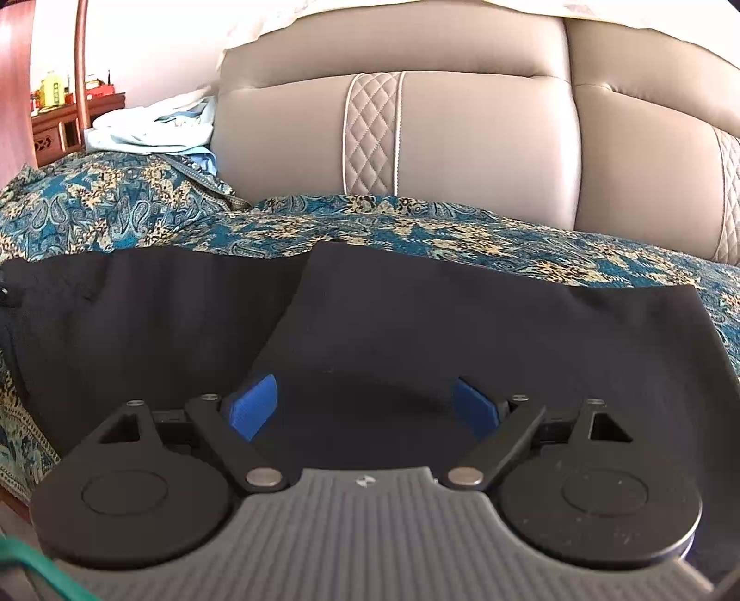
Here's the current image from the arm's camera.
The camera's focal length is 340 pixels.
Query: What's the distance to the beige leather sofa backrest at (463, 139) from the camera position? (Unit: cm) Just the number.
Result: 45
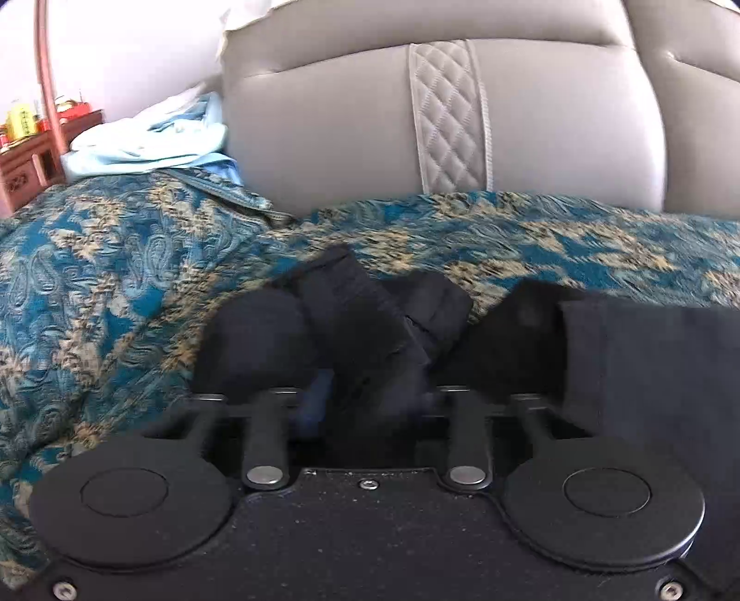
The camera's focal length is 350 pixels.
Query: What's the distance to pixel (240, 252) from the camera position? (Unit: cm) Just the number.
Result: 39
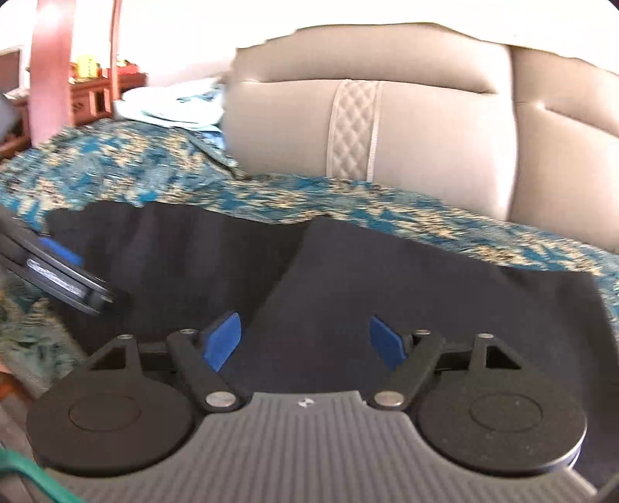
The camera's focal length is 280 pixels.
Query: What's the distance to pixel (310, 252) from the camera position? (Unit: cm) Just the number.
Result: 24
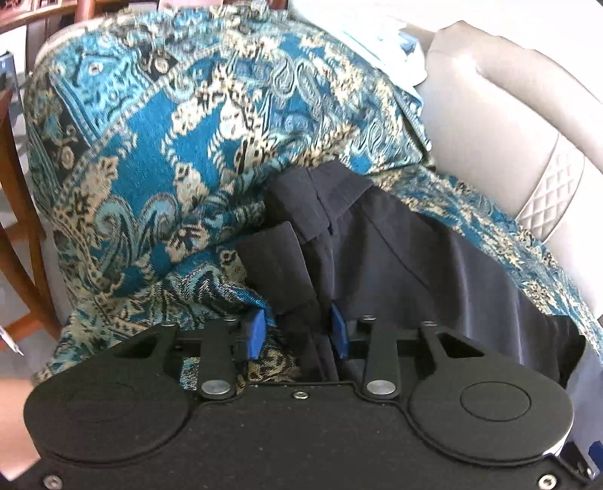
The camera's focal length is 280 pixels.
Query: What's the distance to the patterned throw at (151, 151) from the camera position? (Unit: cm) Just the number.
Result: 16
